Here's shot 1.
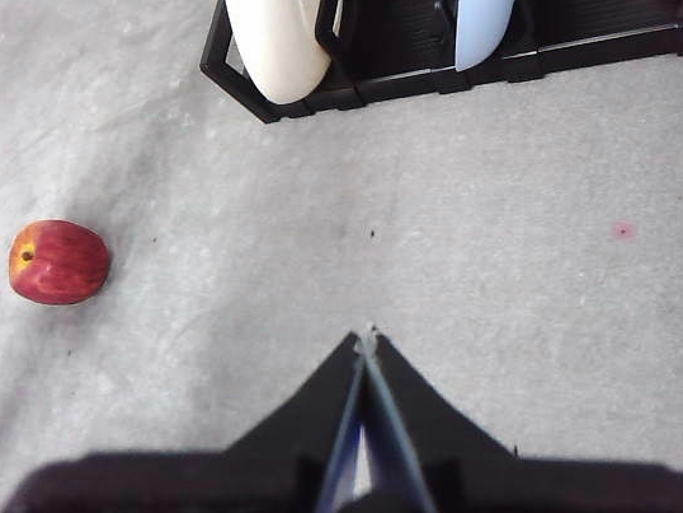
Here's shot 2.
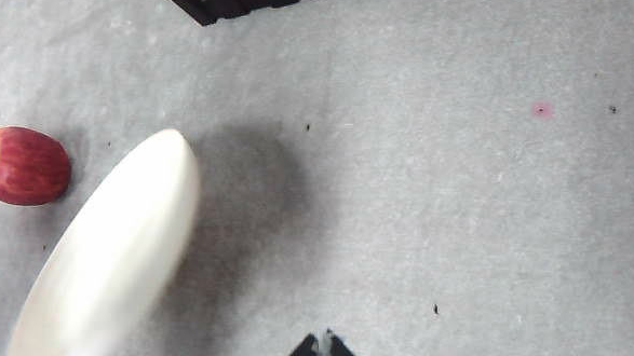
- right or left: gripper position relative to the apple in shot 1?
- right
